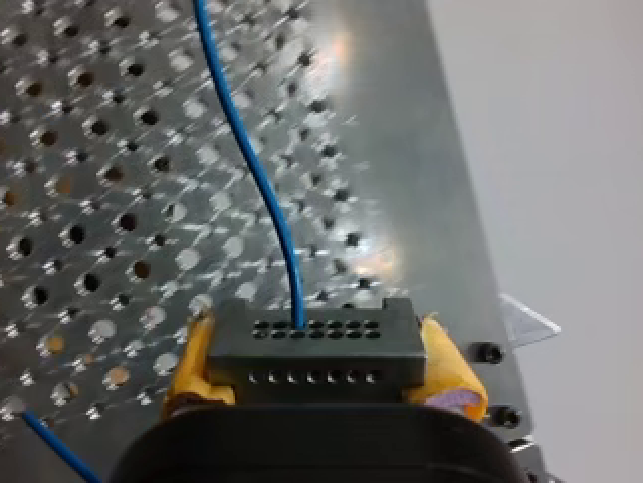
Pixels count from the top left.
the spot at [83, 226] z distance from camera:
0.238 meters
the spot at [362, 145] depth (from camera):
0.266 meters
3D distance between the spot at [302, 125] and the spot at [213, 123]:
0.037 meters
farther of the spot at [302, 125] and the spot at [633, 296]:
The spot at [633, 296]
